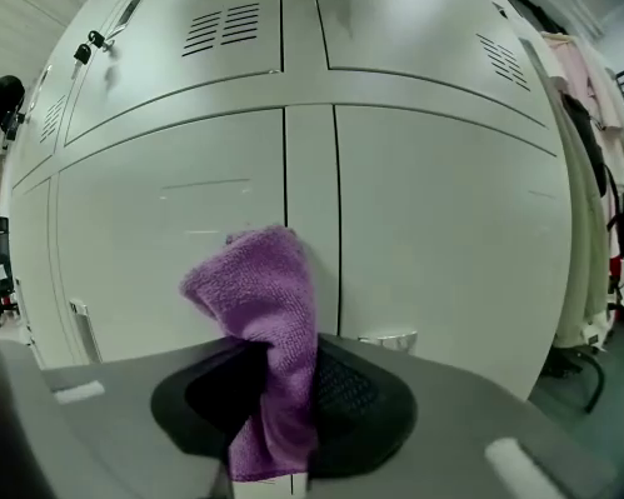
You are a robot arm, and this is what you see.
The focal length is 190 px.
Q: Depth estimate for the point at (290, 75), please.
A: 9.8 centimetres
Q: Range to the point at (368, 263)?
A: 11.4 centimetres
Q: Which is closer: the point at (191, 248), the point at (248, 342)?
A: the point at (248, 342)
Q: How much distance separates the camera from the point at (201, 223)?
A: 10.7 centimetres
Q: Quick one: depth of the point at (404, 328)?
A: 12.0 centimetres
